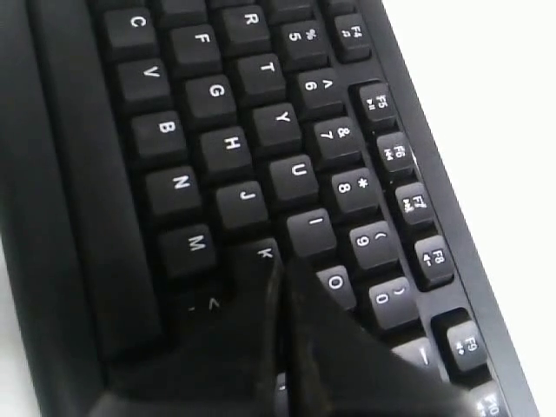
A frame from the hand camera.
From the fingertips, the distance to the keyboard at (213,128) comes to 6.3 centimetres.
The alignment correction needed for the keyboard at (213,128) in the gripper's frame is 2.2 centimetres left and 4.4 centimetres up.
